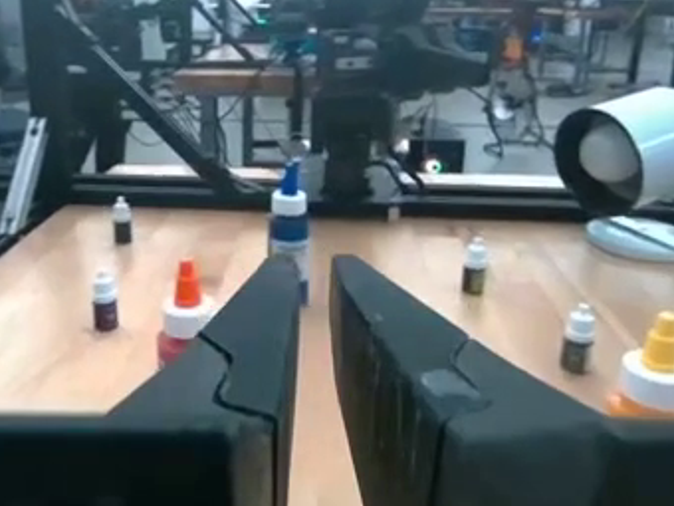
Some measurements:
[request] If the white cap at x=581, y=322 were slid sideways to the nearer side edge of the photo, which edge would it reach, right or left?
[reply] Right.
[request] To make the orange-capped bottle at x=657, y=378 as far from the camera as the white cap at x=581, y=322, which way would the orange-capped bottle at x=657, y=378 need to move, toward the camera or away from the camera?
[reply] Away from the camera.
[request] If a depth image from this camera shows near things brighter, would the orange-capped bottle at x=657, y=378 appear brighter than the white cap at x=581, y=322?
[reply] Yes.
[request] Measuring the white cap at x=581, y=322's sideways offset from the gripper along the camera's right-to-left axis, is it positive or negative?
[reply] Negative.
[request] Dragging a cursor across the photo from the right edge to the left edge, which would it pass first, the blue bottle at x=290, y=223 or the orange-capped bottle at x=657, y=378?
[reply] The orange-capped bottle.
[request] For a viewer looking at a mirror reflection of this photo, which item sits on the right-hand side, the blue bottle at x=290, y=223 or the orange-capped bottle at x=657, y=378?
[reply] The blue bottle.
